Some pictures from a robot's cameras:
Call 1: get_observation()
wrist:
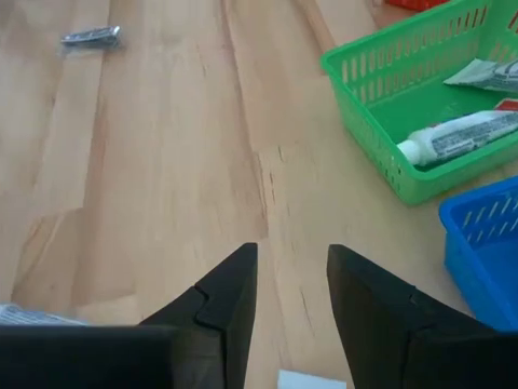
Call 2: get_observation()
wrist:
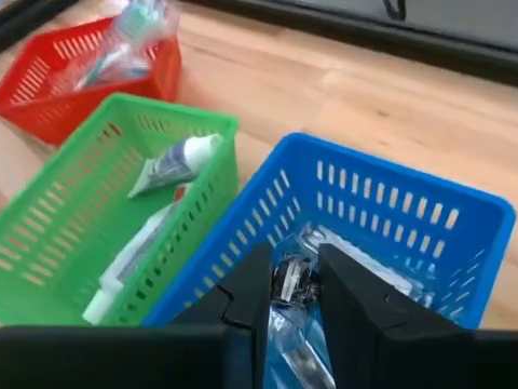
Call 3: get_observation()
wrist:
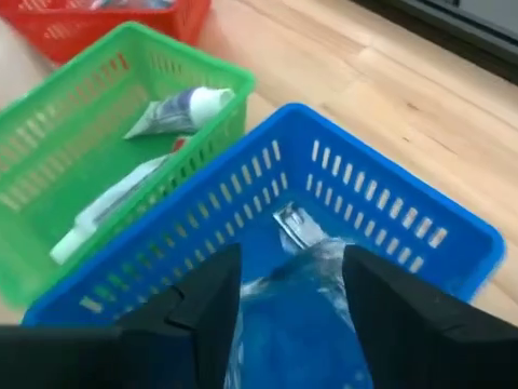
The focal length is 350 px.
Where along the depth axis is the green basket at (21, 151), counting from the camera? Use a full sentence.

The green basket at (21, 151) sits 21.5 cm from the camera.

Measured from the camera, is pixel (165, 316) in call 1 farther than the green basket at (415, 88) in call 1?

no

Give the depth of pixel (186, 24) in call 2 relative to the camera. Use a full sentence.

From the lens, pixel (186, 24) in call 2 is about 40.6 cm away.

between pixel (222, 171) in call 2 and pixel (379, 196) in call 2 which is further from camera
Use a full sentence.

Of pixel (222, 171) in call 2 and pixel (379, 196) in call 2, the more distant from the viewpoint is pixel (222, 171) in call 2.

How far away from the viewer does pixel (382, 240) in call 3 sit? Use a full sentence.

Pixel (382, 240) in call 3 lies at roughly 17.5 cm from the camera.

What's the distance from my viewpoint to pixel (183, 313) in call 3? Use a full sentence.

The distance between the camera and pixel (183, 313) in call 3 comes out to 6.2 cm.

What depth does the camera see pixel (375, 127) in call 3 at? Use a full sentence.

The z-distance from the camera to pixel (375, 127) in call 3 is 23.3 cm.

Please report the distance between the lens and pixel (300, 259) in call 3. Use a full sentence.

The photo places pixel (300, 259) in call 3 at a depth of 18.1 cm.

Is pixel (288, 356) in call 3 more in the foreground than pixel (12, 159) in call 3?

yes

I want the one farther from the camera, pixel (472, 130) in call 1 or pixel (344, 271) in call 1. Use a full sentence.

Between pixel (472, 130) in call 1 and pixel (344, 271) in call 1, the one lying at greater depth is pixel (472, 130) in call 1.

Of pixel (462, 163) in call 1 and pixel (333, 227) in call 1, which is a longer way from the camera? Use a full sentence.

Of pixel (462, 163) in call 1 and pixel (333, 227) in call 1, the camera is farther from pixel (333, 227) in call 1.

